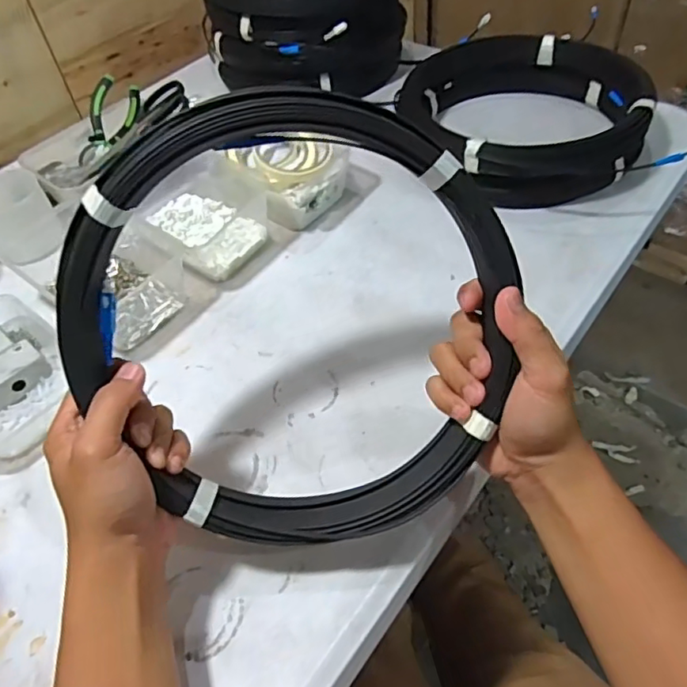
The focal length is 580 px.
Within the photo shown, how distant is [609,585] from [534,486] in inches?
2.70

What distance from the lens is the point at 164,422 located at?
1.268 feet

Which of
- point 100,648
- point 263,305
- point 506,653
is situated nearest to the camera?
point 100,648

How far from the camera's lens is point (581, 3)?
48.74 inches

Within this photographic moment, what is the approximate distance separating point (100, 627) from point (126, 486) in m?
0.075

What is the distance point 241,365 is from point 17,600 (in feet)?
0.823

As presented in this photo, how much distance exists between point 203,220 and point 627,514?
1.694ft

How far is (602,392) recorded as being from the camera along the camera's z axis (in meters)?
1.325

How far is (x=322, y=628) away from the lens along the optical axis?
1.254ft

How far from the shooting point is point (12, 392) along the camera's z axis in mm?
522

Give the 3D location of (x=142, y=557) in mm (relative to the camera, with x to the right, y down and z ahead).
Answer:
(-118, 125, 337)

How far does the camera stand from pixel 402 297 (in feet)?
1.882

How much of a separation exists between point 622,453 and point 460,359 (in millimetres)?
1006

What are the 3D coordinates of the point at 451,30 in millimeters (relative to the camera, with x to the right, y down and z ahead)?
(279, -809, 1486)

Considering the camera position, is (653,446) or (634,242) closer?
(634,242)

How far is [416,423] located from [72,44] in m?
0.839

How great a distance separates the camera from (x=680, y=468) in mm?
1188

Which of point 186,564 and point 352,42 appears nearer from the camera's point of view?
point 186,564

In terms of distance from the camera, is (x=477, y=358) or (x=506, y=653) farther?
(x=506, y=653)

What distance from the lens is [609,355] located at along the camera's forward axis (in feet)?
4.541

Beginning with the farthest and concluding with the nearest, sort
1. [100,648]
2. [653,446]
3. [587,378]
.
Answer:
1. [587,378]
2. [653,446]
3. [100,648]

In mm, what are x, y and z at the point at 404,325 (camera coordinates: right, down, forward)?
(58, -17, 545)

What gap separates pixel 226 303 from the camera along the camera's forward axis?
59.7 centimetres
